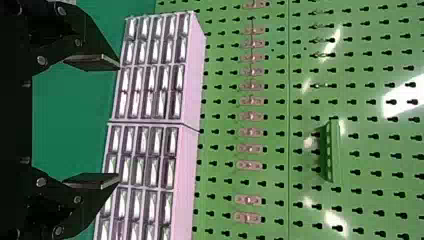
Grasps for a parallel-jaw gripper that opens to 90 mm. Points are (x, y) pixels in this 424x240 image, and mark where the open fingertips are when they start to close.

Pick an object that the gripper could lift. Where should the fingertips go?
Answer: [[318, 151], [345, 147]]

